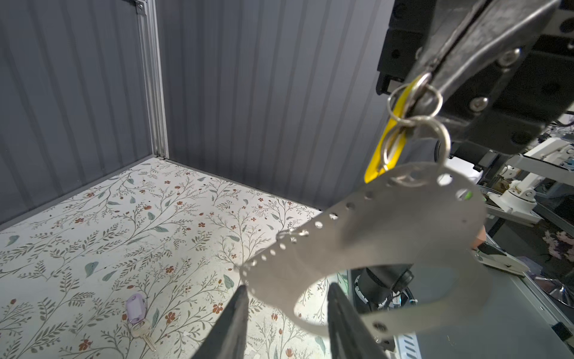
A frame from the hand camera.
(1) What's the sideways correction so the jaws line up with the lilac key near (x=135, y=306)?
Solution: left by 25.4cm
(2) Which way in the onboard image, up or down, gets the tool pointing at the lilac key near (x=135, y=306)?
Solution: down
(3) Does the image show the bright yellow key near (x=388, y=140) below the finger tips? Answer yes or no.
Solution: no
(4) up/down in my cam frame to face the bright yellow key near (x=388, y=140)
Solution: up
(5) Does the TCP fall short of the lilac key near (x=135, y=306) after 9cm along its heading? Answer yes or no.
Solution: yes
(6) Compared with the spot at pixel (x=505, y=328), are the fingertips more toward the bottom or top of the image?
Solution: top
